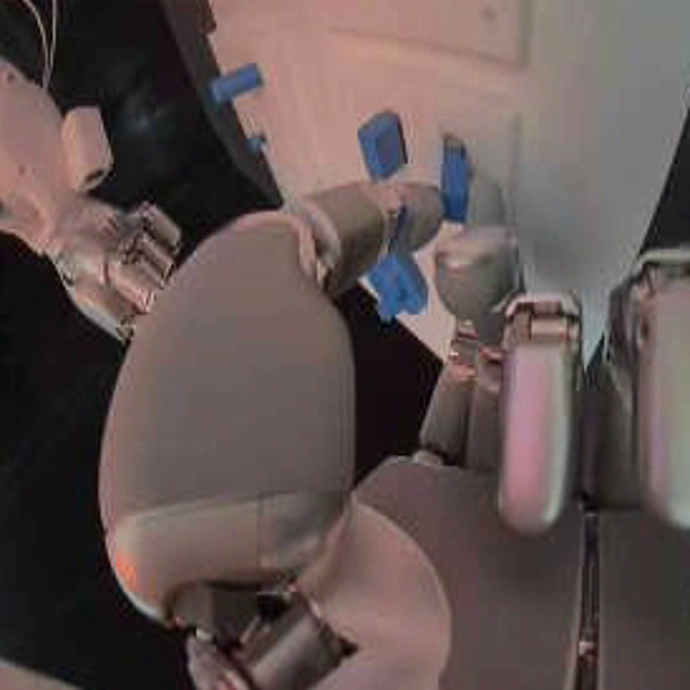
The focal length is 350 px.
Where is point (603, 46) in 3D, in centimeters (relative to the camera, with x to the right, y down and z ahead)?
(6.8, -6.2, 5.7)

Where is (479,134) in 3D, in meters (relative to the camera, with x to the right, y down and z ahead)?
(0.051, -0.064, 0.113)

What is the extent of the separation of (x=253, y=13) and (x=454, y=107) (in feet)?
0.604

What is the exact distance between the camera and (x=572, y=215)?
10.1cm

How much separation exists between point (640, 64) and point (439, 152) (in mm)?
92

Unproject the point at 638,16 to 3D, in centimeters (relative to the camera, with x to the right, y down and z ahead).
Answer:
(7.1, -6.2, 4.4)

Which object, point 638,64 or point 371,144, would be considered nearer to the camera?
point 638,64

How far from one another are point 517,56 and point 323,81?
0.441 ft

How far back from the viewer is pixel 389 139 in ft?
0.464

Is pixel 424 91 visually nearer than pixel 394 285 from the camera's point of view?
Yes

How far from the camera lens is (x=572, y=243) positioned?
0.109m

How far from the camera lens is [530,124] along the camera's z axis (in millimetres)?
93

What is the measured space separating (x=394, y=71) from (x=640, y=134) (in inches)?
4.12

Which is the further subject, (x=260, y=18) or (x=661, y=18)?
(x=260, y=18)

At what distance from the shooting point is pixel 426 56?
0.356ft

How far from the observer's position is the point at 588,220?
97 mm

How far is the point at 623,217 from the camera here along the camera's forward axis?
0.084 metres

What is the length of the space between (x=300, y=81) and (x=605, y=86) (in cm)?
19.3

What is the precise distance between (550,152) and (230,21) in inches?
11.21

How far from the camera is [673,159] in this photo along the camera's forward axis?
0.060m

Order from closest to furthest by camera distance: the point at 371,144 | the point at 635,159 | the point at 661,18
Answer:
1. the point at 661,18
2. the point at 635,159
3. the point at 371,144

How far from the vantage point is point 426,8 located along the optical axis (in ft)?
0.290

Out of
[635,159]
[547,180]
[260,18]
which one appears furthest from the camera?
[260,18]
